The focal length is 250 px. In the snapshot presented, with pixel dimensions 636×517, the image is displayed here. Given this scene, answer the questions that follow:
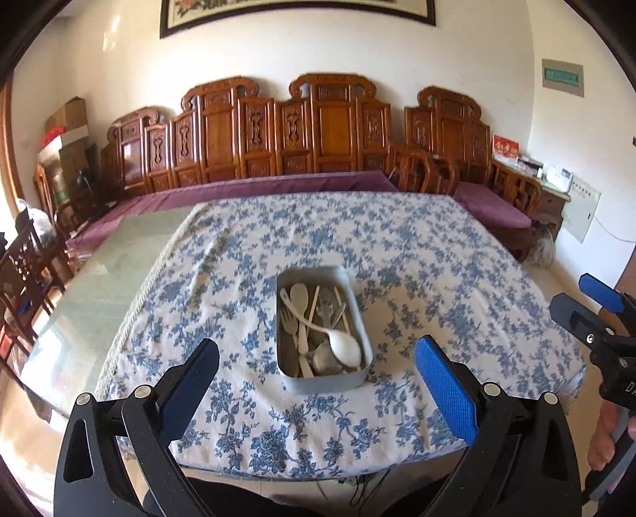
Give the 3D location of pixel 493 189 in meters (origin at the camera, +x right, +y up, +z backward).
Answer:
(1.254, 0.580, -1.347)

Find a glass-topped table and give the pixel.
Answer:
[99,286]

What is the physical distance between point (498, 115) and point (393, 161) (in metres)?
1.069

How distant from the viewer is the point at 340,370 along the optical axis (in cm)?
32.6

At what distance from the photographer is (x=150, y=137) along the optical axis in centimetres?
119.6

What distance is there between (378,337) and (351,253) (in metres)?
0.234

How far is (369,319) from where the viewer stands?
409 mm

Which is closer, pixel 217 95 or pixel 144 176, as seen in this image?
pixel 217 95

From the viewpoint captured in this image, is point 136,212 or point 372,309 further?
point 136,212

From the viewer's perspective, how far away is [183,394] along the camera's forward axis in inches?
2.99

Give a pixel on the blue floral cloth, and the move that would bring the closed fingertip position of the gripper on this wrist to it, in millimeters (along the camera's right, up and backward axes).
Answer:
(417, 278), offset (213, 18, -357)

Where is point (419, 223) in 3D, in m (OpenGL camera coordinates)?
(0.303, 0.140, -0.676)

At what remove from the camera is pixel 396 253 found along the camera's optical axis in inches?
21.92

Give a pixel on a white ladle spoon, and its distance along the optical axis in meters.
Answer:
(344, 347), 0.328 meters

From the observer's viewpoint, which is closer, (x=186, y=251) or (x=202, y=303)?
(x=202, y=303)

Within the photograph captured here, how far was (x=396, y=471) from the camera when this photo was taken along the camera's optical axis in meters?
0.238

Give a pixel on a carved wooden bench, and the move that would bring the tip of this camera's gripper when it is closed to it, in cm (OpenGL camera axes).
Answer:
(318, 131), offset (0.4, 85.9, -115.7)

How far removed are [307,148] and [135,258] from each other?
113.4 cm

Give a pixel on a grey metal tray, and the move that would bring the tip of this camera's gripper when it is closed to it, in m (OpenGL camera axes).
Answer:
(324, 385), offset (0.009, -0.110, -0.156)

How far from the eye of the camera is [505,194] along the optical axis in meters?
1.215

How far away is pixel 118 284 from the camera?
1.567 feet

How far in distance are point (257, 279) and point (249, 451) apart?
33.2cm
